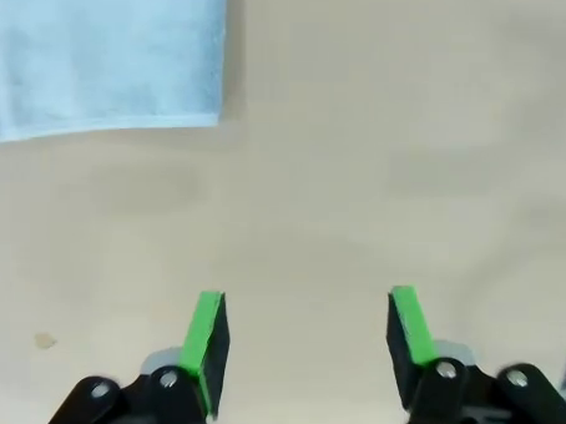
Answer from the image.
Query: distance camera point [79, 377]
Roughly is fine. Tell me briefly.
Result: Point [79, 377] has a depth from the camera of 13 inches.
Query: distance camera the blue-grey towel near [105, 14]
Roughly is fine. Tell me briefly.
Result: The blue-grey towel near [105, 14] has a depth from the camera of 10 inches.
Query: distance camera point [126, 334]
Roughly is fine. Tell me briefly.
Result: Point [126, 334] has a depth from the camera of 13 inches.
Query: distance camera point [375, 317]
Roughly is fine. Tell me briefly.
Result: Point [375, 317] has a depth from the camera of 14 inches.
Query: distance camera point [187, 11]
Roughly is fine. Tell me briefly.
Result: Point [187, 11] has a depth from the camera of 10 inches.
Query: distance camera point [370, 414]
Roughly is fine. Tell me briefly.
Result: Point [370, 414] has a depth from the camera of 15 inches.
